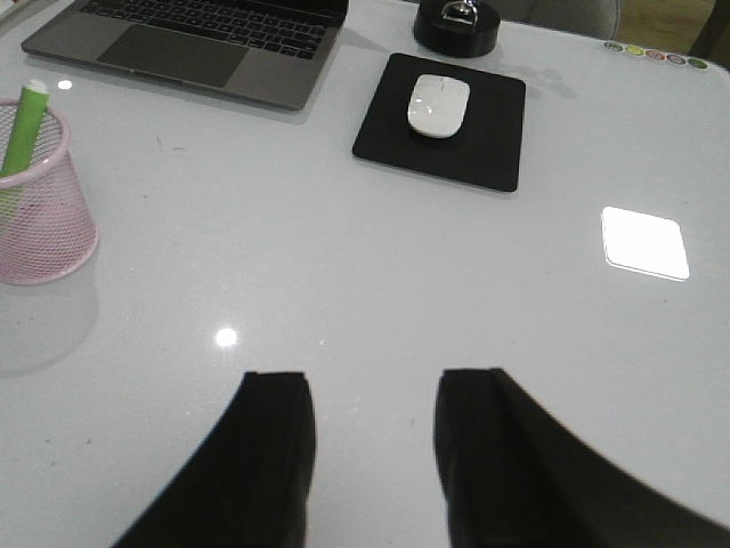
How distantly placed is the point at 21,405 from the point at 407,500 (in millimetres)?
246

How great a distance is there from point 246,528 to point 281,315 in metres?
0.35

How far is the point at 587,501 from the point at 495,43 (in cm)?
74.1

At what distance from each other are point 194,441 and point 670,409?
327mm

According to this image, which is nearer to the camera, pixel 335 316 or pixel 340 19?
pixel 335 316

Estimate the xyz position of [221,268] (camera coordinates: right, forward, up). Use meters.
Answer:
(-0.109, 0.439, -0.006)

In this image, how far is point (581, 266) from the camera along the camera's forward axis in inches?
19.06

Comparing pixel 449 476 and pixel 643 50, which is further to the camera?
pixel 643 50

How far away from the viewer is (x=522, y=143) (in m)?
0.59

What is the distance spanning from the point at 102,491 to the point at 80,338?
0.11 m

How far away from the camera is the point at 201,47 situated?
0.62 m

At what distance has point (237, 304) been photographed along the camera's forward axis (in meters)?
0.42

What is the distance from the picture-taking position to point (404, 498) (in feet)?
1.12

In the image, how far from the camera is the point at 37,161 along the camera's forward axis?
40.5 cm

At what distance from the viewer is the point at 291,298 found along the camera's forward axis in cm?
42.8

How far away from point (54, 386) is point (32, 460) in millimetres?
48

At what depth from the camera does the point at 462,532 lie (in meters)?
0.08

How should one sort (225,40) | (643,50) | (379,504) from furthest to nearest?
(643,50) > (225,40) > (379,504)

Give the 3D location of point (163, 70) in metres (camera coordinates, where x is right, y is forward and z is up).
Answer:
(-0.206, 0.588, 0.198)

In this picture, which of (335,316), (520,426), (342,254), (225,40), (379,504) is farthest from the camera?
(225,40)

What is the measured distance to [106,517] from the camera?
316 mm

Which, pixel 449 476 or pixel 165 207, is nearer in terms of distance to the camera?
pixel 449 476

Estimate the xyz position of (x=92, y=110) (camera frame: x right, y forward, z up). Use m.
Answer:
(-0.260, 0.548, 0.145)
